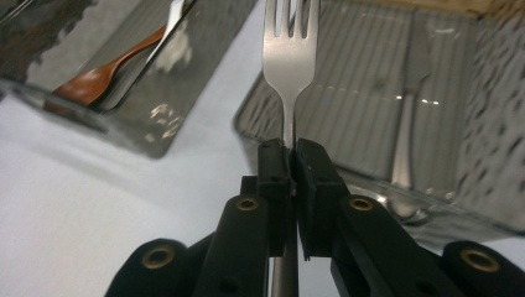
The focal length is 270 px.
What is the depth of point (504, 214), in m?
0.141
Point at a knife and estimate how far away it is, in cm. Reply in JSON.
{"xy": [416, 71], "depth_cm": 25.3}
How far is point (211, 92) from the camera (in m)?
0.267
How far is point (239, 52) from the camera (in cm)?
28.7
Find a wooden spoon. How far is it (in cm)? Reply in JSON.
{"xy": [84, 89], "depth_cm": 25.9}
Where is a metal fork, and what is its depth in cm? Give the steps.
Pixel: (289, 50)
Edge pixels: (264, 71), (314, 75)
Size in pixels = sqrt((314 - 264)**2 + (75 - 71)**2) = 50 px
True size ~ 1.9 cm
Distance from the camera = focal length * true size / size in pixels = 270 * 1.9 / 50 = 10.3 cm
